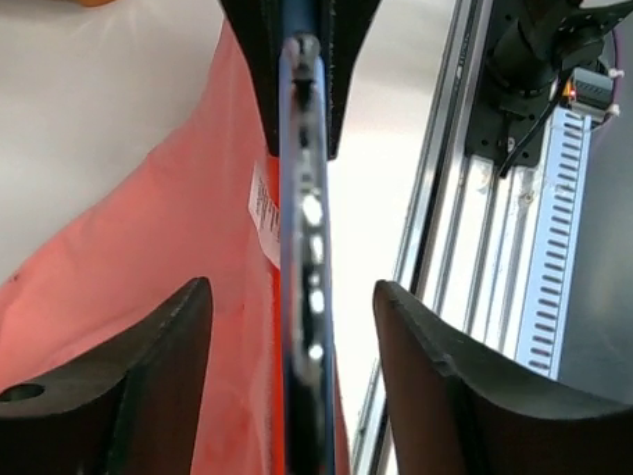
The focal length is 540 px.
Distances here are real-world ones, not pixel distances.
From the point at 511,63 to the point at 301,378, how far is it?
1.504ft

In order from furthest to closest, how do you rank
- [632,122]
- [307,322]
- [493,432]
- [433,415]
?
1. [632,122]
2. [307,322]
3. [433,415]
4. [493,432]

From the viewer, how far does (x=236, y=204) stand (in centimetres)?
44.6

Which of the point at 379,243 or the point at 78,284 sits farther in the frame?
the point at 379,243

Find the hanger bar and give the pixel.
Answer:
[306, 290]

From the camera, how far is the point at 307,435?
0.106m

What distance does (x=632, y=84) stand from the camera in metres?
0.549

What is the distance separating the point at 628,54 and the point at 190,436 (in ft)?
1.994

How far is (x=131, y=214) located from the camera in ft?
1.464

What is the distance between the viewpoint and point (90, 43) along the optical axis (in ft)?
1.605

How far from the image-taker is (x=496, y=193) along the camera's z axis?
0.503m

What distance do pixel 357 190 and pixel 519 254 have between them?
158mm

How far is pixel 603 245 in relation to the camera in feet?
1.652

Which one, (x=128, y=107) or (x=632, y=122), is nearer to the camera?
(x=128, y=107)

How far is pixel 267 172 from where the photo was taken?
0.179 m

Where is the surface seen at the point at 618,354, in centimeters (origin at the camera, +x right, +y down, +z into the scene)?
(26.6, 10.3, 48.1)

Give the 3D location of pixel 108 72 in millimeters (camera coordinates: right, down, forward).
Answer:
(-190, -150, 485)

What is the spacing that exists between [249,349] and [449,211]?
0.218 metres
